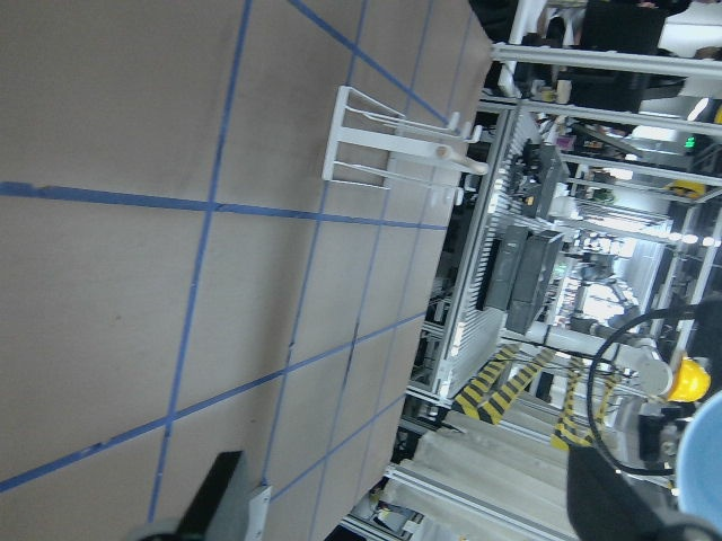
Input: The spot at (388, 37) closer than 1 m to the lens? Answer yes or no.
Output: Yes.
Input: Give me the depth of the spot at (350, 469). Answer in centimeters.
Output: I'd estimate 119.3 cm.
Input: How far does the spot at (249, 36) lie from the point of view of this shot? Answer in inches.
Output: It's roughly 21.4 in from the lens.
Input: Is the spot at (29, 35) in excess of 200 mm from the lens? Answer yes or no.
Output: Yes.
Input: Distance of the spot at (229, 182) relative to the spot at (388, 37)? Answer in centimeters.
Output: Straight line: 41.1 cm.
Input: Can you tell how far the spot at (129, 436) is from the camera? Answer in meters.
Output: Estimated at 0.533 m.
